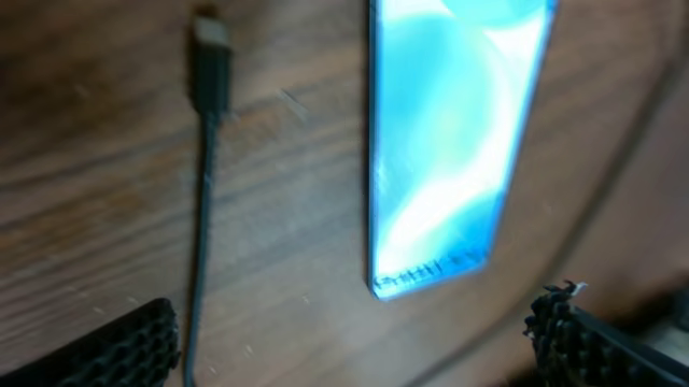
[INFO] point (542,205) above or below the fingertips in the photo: Above
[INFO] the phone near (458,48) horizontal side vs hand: Right
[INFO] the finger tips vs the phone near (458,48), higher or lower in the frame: Lower
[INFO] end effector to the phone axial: 7.1 centimeters
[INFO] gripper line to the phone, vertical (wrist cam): Up 6.4 centimeters
